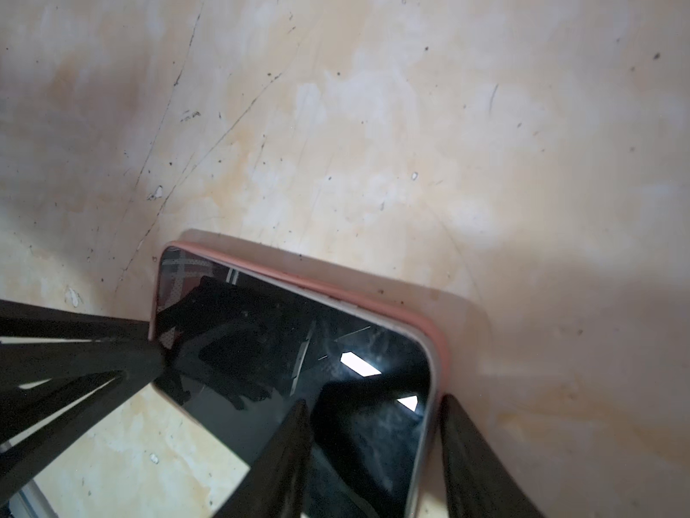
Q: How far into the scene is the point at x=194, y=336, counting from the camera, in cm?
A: 14.6 cm.
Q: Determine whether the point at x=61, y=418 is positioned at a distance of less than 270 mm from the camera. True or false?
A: True.
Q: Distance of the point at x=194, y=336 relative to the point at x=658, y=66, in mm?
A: 189 mm.
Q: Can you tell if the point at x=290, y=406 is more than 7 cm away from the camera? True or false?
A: True.
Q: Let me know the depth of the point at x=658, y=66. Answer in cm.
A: 6.6 cm.
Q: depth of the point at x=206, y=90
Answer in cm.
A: 15.3 cm.
